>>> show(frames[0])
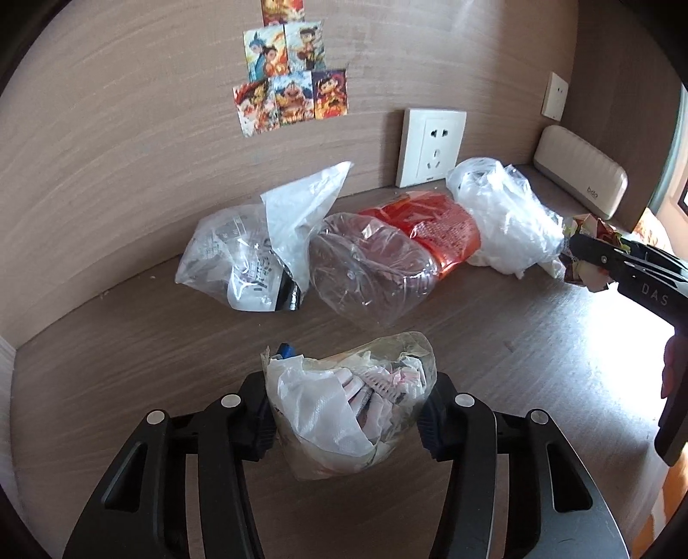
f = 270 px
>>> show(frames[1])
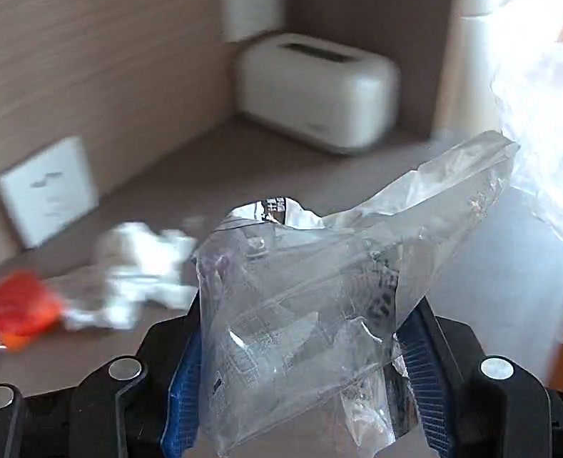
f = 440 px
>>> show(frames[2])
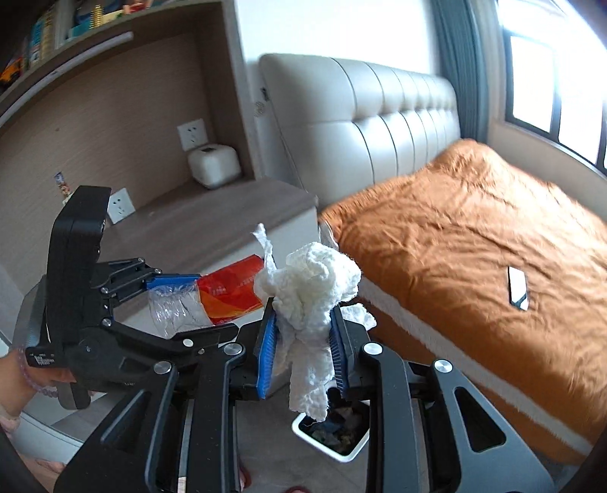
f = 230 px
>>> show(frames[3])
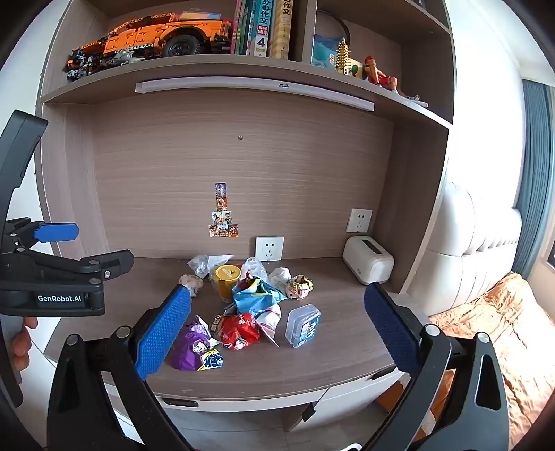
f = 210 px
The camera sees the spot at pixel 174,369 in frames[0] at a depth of 0.13m.
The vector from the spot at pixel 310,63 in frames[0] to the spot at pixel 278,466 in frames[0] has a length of 0.25m.
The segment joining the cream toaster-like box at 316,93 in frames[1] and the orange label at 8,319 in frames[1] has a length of 0.36m.
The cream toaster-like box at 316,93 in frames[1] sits 0.45m from the camera.
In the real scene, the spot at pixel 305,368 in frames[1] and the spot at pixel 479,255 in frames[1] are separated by 0.32m, point to point.
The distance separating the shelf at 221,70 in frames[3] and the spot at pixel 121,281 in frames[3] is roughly 0.58m.
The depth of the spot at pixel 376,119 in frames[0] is 0.19m.
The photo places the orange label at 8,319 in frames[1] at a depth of 0.28m.
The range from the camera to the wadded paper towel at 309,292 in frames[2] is 0.10m.
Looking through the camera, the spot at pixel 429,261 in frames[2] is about 0.65m away.
